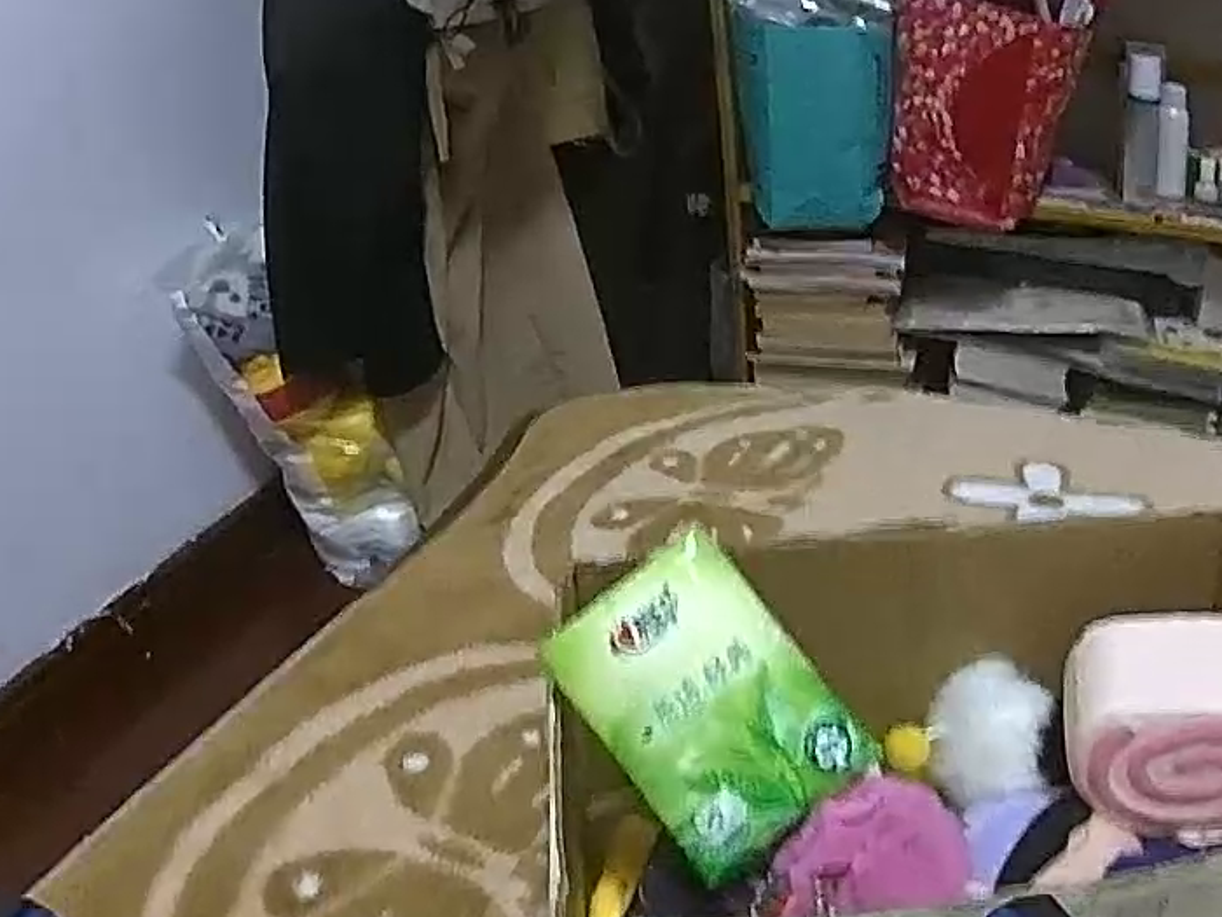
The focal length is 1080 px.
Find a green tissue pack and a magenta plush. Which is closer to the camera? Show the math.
Green tissue pack: at (702, 722), depth ≈ 25.6 cm
Magenta plush: at (871, 846), depth ≈ 23.2 cm
Compare the depths: 23.2 < 25.6
Closer: magenta plush
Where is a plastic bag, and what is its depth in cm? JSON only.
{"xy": [276, 399], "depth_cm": 122.8}
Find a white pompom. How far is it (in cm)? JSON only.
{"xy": [990, 730], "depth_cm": 33.0}
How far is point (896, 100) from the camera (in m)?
1.027
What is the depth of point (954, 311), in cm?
118.7
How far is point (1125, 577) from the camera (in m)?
0.331
